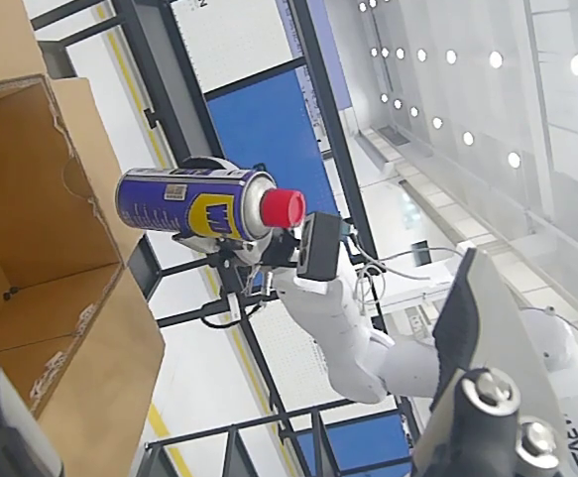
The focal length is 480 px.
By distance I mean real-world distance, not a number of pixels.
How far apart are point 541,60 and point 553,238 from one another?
1944 mm

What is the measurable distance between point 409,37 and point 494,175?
2105mm

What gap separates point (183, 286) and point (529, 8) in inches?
176.53

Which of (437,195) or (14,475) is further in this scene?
(437,195)

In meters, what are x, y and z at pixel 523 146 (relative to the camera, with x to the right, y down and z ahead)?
(2.706, -1.066, 5.740)

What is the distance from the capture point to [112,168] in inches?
23.64

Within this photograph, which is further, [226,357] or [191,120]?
[226,357]

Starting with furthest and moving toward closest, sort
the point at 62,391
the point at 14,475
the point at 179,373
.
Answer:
1. the point at 179,373
2. the point at 62,391
3. the point at 14,475

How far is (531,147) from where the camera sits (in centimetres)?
558.0

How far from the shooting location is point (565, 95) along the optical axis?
16.367 ft

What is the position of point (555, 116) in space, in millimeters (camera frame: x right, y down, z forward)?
(2770, -1270, 5175)

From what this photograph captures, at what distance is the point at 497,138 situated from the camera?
6.083 meters

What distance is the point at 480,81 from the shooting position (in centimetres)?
593.6

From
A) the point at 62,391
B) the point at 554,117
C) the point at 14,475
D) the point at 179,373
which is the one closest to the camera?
the point at 14,475

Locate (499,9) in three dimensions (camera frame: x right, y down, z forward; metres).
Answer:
(2.268, -2.472, 5.281)

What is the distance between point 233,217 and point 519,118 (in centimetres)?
603.6

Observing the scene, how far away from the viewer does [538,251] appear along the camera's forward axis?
583.3 cm

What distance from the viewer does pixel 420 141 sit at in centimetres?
688.4

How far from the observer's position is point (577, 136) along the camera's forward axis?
5.062m

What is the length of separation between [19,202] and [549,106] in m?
5.725

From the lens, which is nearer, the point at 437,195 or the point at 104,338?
the point at 104,338

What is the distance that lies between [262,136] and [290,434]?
2260 mm

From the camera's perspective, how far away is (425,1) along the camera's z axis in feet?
20.088
